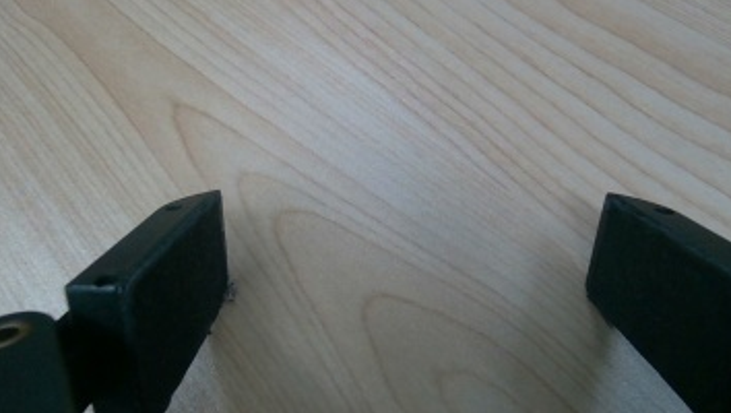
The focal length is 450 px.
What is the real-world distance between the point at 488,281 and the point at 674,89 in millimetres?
81

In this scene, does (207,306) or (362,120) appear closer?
(207,306)

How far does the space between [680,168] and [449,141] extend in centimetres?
5.9

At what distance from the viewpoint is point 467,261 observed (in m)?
0.103

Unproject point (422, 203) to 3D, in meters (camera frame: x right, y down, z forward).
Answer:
(0.014, -0.001, 0.109)

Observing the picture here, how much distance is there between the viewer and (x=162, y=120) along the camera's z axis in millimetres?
121

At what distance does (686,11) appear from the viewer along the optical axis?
0.458 ft

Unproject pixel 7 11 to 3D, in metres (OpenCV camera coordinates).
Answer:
(-0.115, -0.063, 0.141)

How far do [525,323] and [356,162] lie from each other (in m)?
0.055

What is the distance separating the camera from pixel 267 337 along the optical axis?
95 millimetres

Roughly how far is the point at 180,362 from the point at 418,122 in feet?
0.265

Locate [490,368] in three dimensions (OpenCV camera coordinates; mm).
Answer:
(26, 33, 92)

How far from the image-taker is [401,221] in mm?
107

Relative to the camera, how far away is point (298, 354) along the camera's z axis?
94mm

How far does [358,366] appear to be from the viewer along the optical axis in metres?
0.092

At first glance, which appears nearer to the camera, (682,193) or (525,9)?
(682,193)

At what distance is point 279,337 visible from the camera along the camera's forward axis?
0.095 m

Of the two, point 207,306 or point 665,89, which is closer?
point 207,306

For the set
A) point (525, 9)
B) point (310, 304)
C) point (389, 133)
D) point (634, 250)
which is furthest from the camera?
point (525, 9)

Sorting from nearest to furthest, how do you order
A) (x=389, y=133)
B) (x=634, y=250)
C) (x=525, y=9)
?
(x=634, y=250) → (x=389, y=133) → (x=525, y=9)

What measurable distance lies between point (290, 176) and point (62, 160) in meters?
0.060

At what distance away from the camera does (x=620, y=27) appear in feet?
0.447
